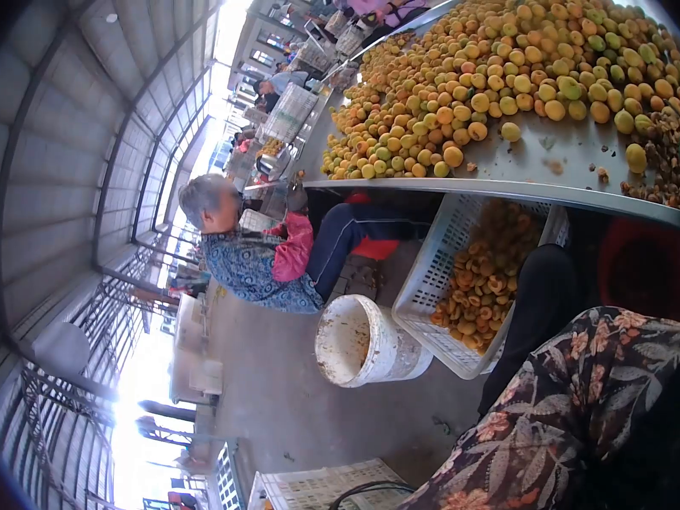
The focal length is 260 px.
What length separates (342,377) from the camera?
0.847 metres

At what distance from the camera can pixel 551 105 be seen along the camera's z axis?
1.087 ft

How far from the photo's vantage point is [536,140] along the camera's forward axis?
15.34 inches

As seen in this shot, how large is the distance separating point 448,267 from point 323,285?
46.5cm

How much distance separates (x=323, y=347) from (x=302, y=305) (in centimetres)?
18.6

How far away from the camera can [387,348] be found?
29.19 inches

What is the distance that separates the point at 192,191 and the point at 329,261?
1.799 feet

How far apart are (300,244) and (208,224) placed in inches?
13.81

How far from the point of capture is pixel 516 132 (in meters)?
0.417

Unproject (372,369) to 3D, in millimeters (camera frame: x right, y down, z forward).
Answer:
(93, 334, 716)

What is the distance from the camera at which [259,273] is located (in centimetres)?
88.2

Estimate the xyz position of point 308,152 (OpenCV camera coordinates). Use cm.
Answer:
(-18.7, -60.3, 147.0)

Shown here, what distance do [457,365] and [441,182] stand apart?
0.444 m

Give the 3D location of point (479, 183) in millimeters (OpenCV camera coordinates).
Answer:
(308, -159, 508)

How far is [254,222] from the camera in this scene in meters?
1.986

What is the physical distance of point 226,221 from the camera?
0.877m

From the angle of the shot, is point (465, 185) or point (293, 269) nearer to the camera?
point (465, 185)

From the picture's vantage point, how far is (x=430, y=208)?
3.230 feet

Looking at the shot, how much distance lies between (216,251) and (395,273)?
0.744 m
